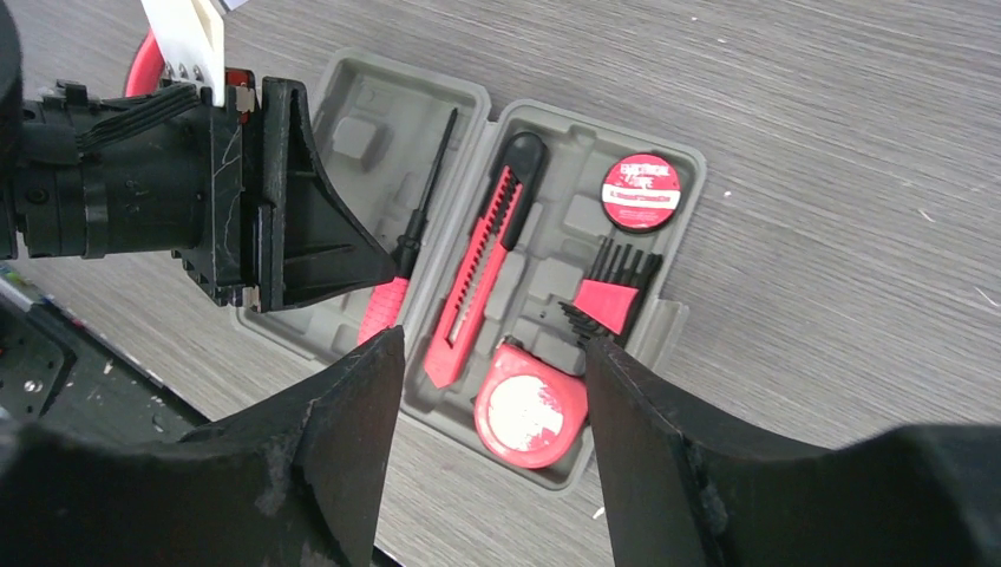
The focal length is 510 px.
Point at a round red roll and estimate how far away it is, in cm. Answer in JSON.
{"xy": [641, 193], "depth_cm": 27.8}
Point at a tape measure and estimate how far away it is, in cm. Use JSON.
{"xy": [531, 408], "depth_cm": 27.8}
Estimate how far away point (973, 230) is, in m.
0.253
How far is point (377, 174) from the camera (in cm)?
34.0
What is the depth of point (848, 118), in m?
0.272
